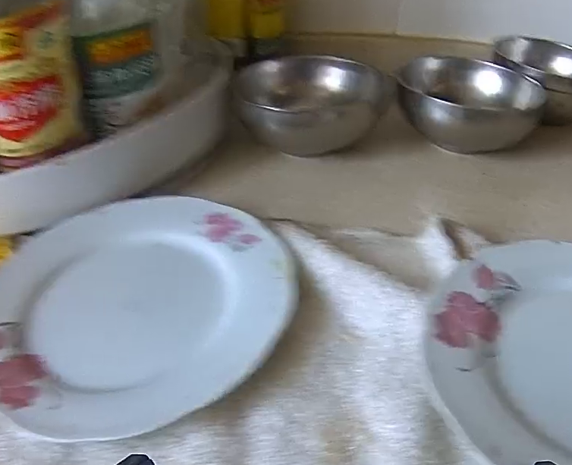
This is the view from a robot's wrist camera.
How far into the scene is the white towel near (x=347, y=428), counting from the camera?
223 millimetres.
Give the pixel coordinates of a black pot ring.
Not visible.
